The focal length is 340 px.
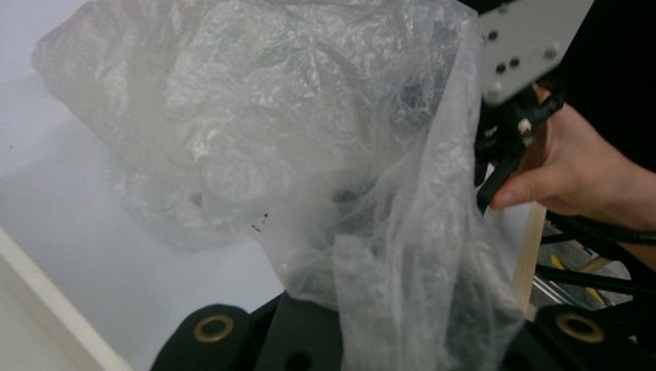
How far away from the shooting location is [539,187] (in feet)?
0.70

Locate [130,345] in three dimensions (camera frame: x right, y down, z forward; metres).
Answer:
(-0.097, 0.079, 0.164)

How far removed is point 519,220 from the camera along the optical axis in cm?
34.1

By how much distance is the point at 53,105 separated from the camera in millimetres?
221

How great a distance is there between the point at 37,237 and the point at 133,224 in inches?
1.73

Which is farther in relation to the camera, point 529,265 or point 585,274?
point 585,274

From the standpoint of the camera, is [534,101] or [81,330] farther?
[534,101]

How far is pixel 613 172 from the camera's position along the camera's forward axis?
0.730 feet

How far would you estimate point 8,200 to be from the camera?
0.591 feet

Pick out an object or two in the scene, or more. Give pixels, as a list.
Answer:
- film (271, 116)

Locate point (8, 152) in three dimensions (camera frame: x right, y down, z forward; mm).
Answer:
(-186, -20, 194)

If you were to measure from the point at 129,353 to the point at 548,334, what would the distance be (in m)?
0.18

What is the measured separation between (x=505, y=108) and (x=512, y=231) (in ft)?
0.62

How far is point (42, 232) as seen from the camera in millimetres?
177

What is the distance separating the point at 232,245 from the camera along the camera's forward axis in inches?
8.37

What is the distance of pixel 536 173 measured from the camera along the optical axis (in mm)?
215

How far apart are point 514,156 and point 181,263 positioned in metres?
0.21

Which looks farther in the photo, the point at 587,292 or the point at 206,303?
the point at 587,292
